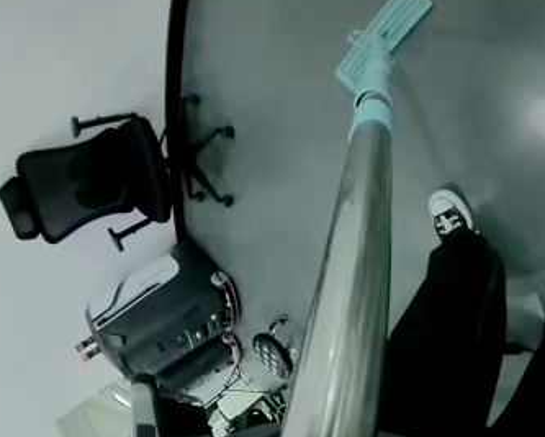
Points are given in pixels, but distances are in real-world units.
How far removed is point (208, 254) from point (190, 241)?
0.820 ft

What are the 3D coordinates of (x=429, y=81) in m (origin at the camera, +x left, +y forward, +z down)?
(-0.401, 0.598, -0.406)

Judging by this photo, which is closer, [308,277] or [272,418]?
[308,277]

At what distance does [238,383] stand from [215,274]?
4.758 ft

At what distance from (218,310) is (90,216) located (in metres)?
1.08

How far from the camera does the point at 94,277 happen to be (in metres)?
1.68

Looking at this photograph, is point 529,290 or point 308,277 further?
point 308,277

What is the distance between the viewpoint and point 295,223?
116.0 cm

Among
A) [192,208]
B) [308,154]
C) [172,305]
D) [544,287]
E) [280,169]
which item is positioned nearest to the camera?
[544,287]

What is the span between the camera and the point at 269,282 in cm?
148.4

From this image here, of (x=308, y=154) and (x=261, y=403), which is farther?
(x=261, y=403)

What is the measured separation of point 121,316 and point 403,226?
1.80 meters

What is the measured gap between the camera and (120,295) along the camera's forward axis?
5.492ft

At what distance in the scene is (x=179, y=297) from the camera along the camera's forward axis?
1728 mm

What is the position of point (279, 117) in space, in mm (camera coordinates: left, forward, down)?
(-20, 1059, -422)

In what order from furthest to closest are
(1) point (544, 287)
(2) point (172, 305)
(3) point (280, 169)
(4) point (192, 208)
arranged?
1. (4) point (192, 208)
2. (2) point (172, 305)
3. (3) point (280, 169)
4. (1) point (544, 287)

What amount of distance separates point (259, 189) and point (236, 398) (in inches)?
90.32

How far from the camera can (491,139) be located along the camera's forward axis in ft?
1.66

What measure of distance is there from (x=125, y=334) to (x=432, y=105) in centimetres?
196.3

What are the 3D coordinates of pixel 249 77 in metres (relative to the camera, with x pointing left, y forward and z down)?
(0.113, 1.121, -0.630)

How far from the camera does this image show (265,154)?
117.8cm

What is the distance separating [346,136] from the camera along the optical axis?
84.8cm

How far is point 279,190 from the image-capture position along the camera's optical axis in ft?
3.88
